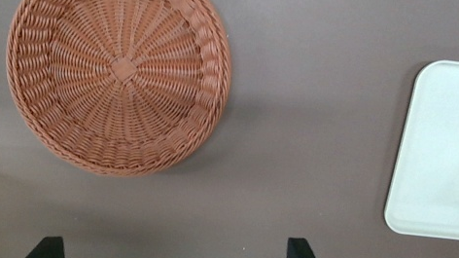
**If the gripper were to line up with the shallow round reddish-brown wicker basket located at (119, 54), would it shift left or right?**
Left.

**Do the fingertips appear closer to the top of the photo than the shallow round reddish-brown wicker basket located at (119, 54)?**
No.

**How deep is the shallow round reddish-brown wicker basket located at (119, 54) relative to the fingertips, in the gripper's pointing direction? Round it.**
Around 0.38 metres.

